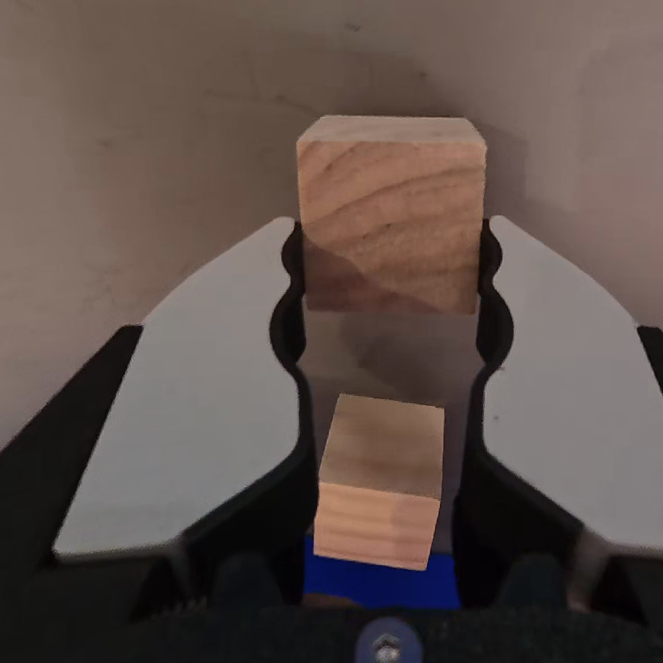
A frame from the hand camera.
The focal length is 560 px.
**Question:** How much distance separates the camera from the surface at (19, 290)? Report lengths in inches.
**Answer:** 8.2

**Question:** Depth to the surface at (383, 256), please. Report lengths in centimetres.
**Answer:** 12.1

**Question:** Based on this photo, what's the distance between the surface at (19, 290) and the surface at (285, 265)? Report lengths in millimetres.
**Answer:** 139

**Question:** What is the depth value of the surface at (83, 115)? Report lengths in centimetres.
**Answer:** 16.2

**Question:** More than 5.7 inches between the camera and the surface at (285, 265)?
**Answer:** No

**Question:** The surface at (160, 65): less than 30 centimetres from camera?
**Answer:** Yes

